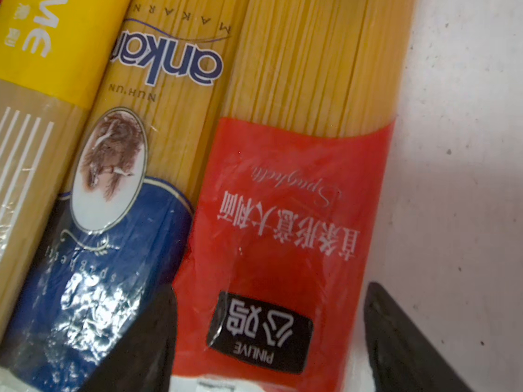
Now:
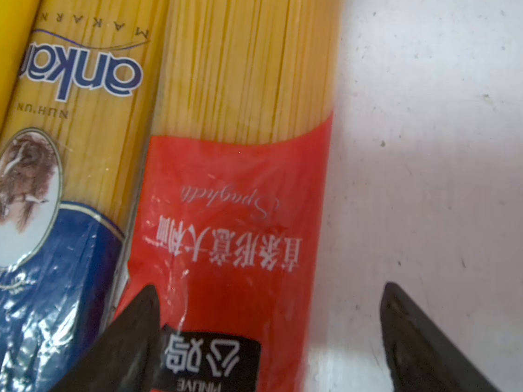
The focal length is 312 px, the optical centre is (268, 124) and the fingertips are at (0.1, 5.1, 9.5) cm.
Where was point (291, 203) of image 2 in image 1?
[352, 197]
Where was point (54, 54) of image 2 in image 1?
[145, 42]
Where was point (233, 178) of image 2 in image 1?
[300, 165]
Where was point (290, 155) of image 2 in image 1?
[355, 151]
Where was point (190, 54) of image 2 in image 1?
[265, 46]
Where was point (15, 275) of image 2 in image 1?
[100, 238]
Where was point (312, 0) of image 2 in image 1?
[391, 8]
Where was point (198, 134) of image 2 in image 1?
[269, 122]
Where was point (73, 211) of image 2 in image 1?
[155, 187]
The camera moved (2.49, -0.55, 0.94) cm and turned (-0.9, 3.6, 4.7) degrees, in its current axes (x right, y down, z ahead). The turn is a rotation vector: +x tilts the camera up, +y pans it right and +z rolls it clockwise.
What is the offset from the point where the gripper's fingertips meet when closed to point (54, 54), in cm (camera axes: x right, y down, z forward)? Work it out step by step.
Match in image 1: (145, 42)
Lens distortion: small
With the camera's turn undone = (145, 42) rotated by (0.9, -3.6, -4.7) degrees = (114, 46)
Parallax in x = 114 - 54 = 60 px
Pixels from centre = 114 - 268 = -154 px
Depth = (focal length * move right - pixels from centre * move ahead) / parallax = (312 * 2.49 - (-154) * 0.94) / 60 = (776.88 - (-144.76)) / 60 = 921.64 / 60 = 15.4 cm
Right of the camera: about -10.6 cm
Down from the camera: about -3.2 cm
Offset = (right, down, depth) - fingertips = (-10.6, -3.2, 15.4) - (0.1, 5.1, 9.5) = (-10.7, -8.3, 5.9) cm
Between the fingers? no
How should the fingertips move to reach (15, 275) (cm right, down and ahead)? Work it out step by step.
Match in image 1: (100, 238)
Lens distortion: small
With the camera's turn undone = (100, 238) rotated by (0.9, -3.6, -4.7) degrees = (85, 251)
Parallax in x = 85 - 15 = 70 px
Pixels from centre = 85 - 268 = -183 px
Depth = (focal length * move right - pixels from centre * move ahead) / parallax = (312 * 2.49 - (-183) * 0.94) / 70 = (776.88 - (-172.02)) / 70 = 948.9 / 70 = 13.6 cm
Right of the camera: about -11.0 cm
Down from the camera: about 6.1 cm
Offset = (right, down, depth) - fingertips = (-11.0, 6.1, 13.6) - (0.1, 5.1, 9.5) = (-11.1, 1.0, 4.1) cm
Between the fingers? no
